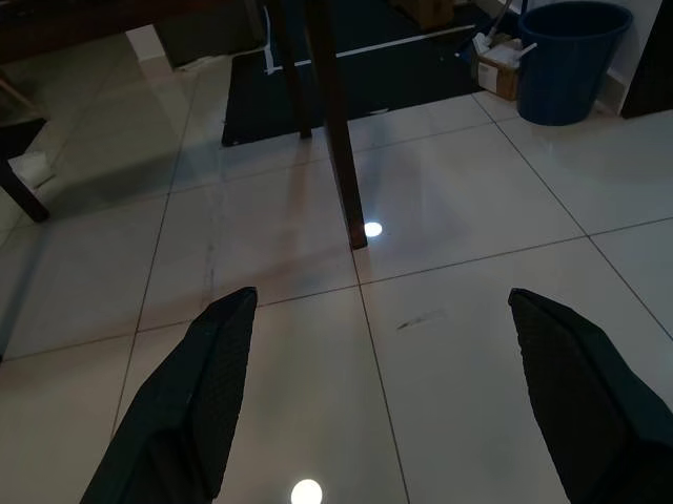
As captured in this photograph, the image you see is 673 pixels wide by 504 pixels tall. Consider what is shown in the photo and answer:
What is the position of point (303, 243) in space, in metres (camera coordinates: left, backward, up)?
(0.085, -1.139, 0.025)

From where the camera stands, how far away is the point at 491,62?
1.41 meters

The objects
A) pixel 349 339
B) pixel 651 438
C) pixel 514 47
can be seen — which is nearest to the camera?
pixel 651 438

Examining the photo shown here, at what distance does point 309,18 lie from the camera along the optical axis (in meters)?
0.70

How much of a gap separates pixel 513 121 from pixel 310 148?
65.0 centimetres

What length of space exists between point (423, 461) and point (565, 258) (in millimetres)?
546

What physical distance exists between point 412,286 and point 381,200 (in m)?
0.31

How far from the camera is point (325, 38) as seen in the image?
2.374 feet

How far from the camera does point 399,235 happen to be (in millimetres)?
1093

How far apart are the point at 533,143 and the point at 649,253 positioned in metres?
0.46

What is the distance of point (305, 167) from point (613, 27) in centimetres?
95.0

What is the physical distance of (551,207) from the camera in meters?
1.06

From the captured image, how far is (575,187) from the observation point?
43.13 inches

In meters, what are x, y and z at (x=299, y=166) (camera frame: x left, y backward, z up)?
(0.116, -1.374, 0.276)

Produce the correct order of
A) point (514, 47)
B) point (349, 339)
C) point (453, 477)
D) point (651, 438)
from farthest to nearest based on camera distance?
point (514, 47), point (349, 339), point (453, 477), point (651, 438)

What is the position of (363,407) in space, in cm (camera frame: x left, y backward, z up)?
(-5.3, -82.4, -29.7)

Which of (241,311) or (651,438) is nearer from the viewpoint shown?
(651,438)

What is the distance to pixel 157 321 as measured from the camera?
105.4 cm

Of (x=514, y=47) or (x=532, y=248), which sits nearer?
(x=532, y=248)

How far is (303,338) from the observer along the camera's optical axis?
3.107 feet

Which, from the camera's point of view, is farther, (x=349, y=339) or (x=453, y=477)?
(x=349, y=339)

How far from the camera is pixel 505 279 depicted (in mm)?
947

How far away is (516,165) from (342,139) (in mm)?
587
